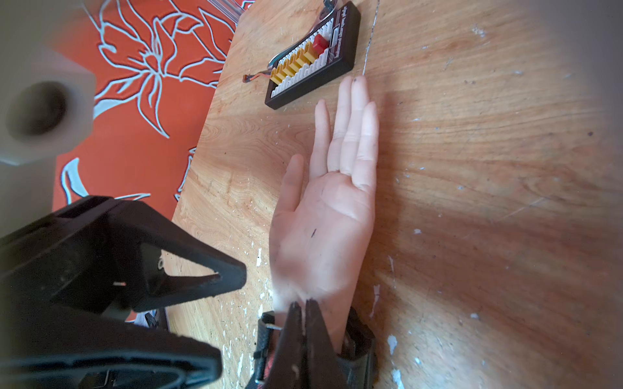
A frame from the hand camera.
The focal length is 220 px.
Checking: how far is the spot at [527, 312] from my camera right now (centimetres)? 9.8 cm
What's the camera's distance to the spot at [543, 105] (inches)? 4.4 in
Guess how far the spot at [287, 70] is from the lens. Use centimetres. 28.3 cm
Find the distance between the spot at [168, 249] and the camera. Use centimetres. 11.1 cm
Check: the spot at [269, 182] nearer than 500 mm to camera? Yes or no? yes
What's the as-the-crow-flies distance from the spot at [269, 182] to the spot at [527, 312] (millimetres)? 250 mm
